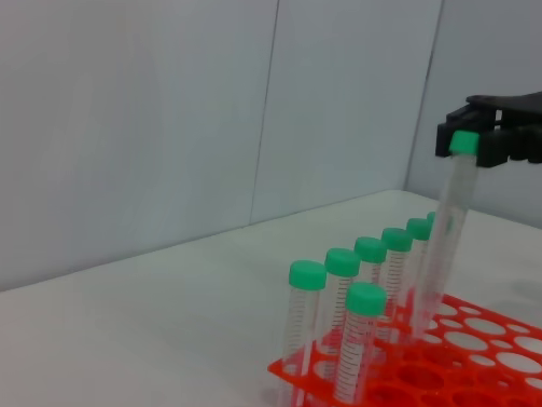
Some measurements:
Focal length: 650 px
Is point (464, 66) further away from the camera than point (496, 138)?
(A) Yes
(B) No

A

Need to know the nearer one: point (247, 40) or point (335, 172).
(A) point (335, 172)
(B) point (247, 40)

B

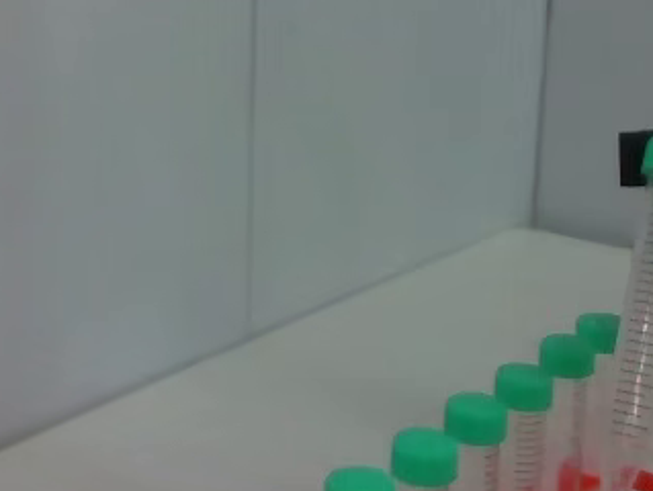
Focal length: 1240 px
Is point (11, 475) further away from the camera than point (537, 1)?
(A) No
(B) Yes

A

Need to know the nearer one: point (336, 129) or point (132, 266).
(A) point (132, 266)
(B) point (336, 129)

A

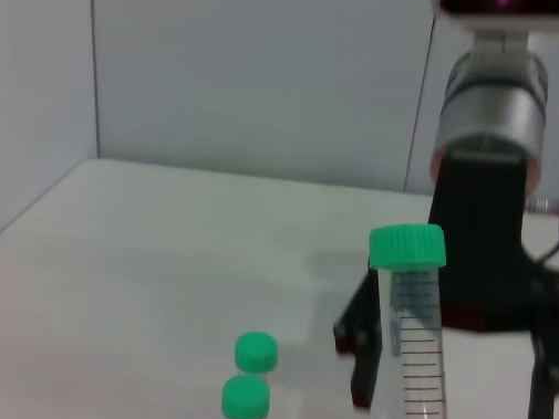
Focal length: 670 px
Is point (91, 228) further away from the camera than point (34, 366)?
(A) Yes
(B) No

A

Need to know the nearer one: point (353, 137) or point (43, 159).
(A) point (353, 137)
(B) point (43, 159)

B

